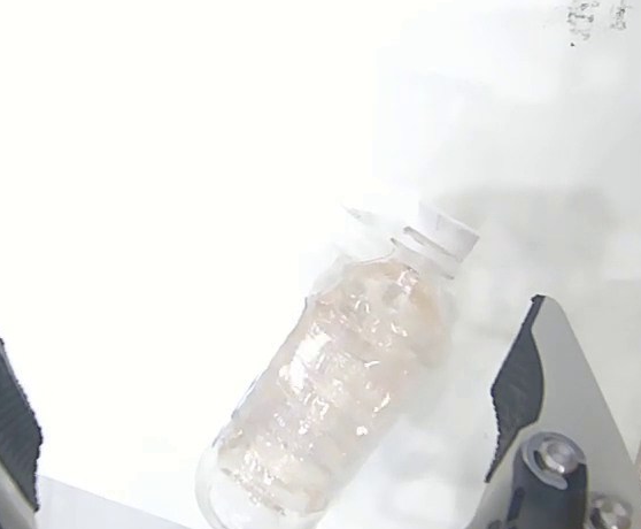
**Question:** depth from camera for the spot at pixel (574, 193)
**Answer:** Looking through the camera, the spot at pixel (574, 193) is about 26.0cm away.

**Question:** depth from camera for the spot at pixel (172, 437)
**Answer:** Looking through the camera, the spot at pixel (172, 437) is about 31.9cm away.

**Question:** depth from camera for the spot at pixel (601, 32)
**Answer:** Looking through the camera, the spot at pixel (601, 32) is about 24.7cm away.

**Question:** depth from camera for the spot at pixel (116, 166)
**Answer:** Looking through the camera, the spot at pixel (116, 166) is about 29.5cm away.

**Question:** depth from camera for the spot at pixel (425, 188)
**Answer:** Looking through the camera, the spot at pixel (425, 188) is about 27.1cm away.

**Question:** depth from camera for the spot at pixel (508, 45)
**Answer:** Looking through the camera, the spot at pixel (508, 45) is about 25.4cm away.

